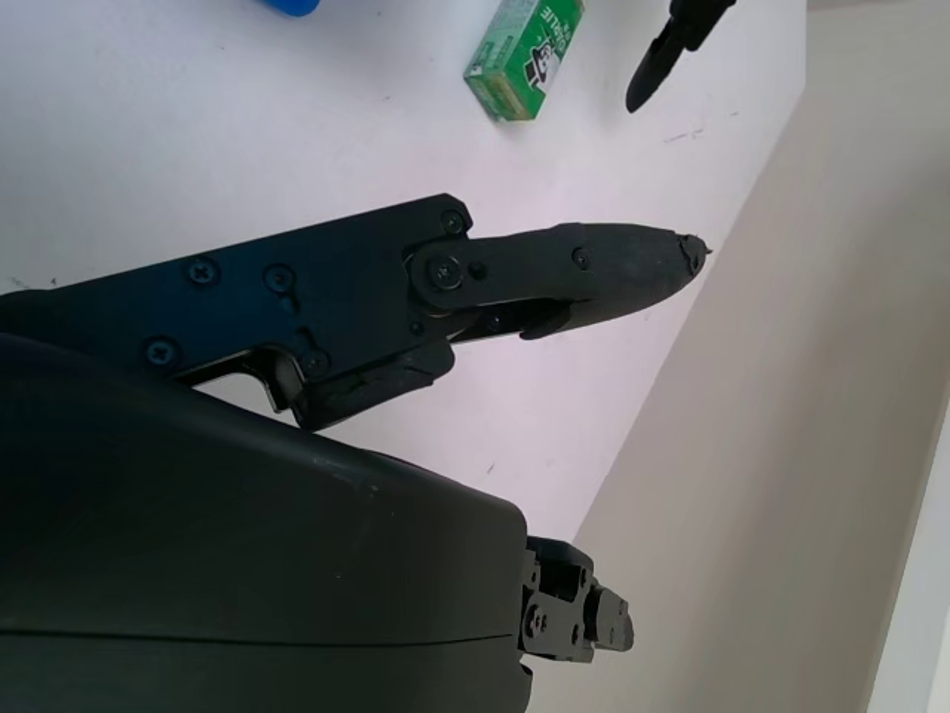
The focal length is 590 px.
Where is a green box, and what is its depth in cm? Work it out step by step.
Location: (509, 75)
Opposite edges: (486, 33), (557, 69)
Apparent span = √((557 - 486)² + (69 - 33)²) = 80 px
Actual span ≈ 4.0 cm
Distance from the camera = focal length · actual span / apparent span = 590 · 4.0 / 80 = 29.5 cm
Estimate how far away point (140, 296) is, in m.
0.07
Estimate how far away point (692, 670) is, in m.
0.54
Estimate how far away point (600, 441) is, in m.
0.52
